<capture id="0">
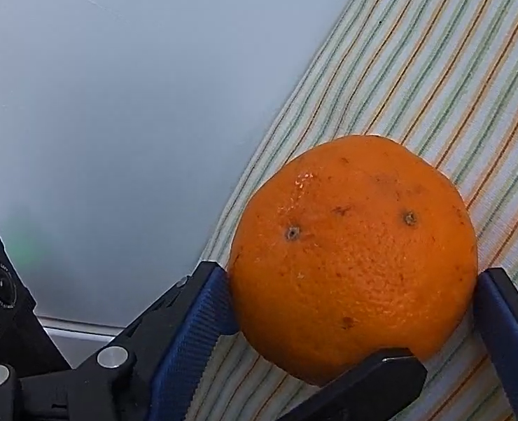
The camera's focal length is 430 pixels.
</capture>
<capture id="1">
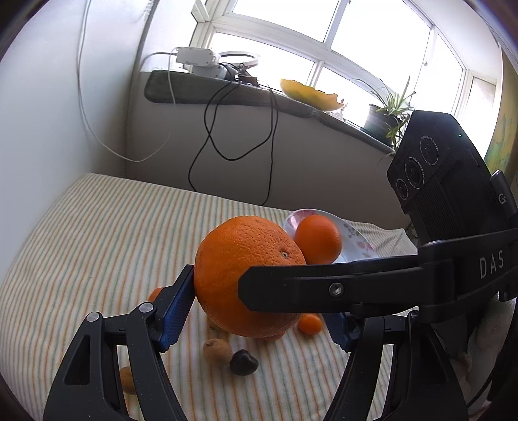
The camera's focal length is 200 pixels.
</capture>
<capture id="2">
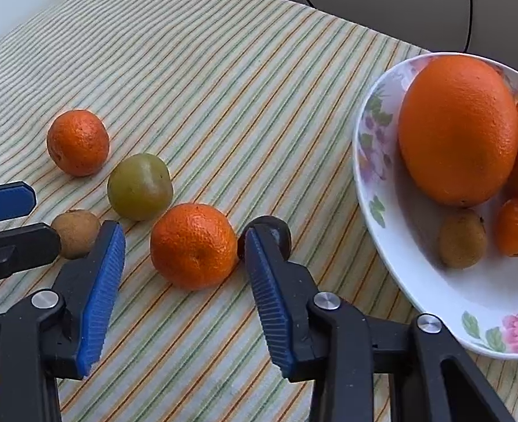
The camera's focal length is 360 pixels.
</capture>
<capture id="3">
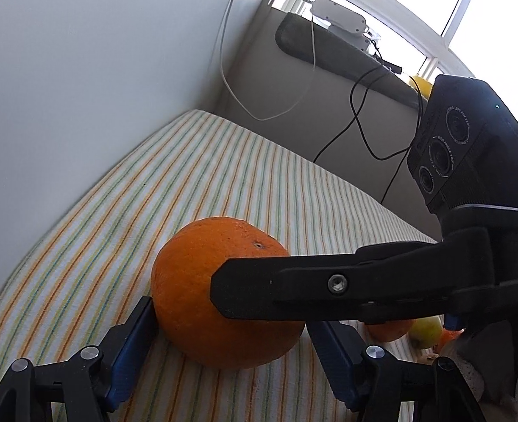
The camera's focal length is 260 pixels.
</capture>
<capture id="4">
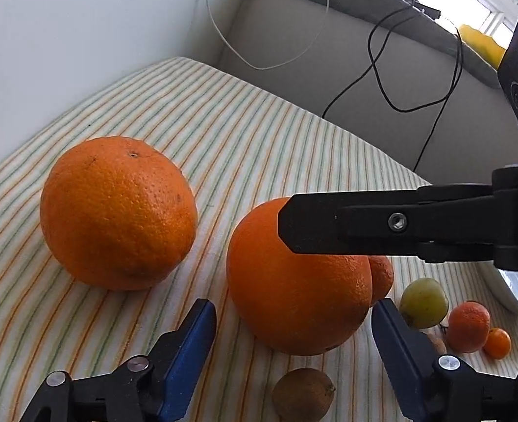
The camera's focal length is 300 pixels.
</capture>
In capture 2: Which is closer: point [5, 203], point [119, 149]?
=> Closer: point [5, 203]
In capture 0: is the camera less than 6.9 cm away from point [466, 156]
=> no
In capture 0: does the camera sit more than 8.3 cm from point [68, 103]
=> yes
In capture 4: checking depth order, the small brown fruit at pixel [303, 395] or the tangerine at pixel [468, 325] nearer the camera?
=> The small brown fruit is closest.
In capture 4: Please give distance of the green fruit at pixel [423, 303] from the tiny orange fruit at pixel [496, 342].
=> Close to 9.8 cm.
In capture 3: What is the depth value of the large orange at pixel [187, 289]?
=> Approximately 9.0 cm.
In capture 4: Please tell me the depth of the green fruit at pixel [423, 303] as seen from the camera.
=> Maybe 16.3 cm.
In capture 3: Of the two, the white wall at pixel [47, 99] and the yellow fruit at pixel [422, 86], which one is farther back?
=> The farther one is the yellow fruit.
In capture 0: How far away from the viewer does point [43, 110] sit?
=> Its depth is about 16.7 cm.
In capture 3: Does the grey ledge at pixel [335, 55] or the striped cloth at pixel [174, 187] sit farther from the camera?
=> The grey ledge is farther.
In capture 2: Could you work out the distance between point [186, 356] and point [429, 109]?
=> They're about 14.9 cm apart.
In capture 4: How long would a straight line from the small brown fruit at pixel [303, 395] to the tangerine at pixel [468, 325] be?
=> They're about 13.4 cm apart.
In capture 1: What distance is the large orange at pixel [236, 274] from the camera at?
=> The camera is 8.6 cm from the large orange at pixel [236, 274].
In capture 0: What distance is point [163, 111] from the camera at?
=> I'd say 18.9 cm.
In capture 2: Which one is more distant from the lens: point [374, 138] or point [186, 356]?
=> Point [374, 138] sits farther back.
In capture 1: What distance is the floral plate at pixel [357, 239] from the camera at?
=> Around 32.6 cm.
